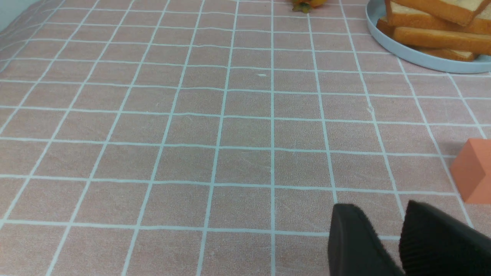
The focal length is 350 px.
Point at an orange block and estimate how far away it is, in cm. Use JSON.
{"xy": [474, 173], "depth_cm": 26.0}
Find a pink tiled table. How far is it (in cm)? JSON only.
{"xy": [214, 127], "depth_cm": 32.1}
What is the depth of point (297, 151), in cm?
30.3
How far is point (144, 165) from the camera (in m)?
0.289
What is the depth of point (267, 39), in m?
0.426
